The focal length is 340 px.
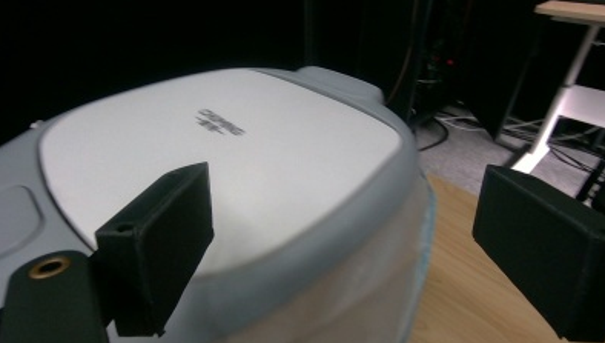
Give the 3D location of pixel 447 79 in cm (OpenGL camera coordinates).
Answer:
(89.2, 56.7, -201.8)

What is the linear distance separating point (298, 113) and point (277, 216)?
84mm

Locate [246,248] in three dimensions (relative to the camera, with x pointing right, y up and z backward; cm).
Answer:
(-1.9, -2.6, -11.3)

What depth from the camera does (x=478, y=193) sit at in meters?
1.493

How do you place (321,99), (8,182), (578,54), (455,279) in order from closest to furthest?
(8,182) < (321,99) < (455,279) < (578,54)

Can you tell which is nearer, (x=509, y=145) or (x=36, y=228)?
(x=36, y=228)

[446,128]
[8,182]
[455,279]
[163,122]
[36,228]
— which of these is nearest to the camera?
[36,228]

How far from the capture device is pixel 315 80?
228mm

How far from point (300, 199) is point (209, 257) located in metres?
0.042

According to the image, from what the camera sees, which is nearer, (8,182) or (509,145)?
(8,182)

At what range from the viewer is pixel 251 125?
179mm

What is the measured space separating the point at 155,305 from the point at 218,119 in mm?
133

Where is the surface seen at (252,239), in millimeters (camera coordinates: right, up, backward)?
(-17, -23, -116)

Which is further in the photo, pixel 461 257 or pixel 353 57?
pixel 353 57

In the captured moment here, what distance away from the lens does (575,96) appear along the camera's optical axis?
1.474m

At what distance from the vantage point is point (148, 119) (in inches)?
7.45

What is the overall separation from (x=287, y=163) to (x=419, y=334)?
0.286m

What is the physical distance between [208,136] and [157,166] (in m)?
0.031

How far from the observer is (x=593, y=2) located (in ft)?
3.826

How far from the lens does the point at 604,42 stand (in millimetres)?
1363

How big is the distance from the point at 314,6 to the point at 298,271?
62.04 inches

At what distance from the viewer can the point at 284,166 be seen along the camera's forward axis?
0.149 m

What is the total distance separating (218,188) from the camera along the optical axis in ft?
0.454
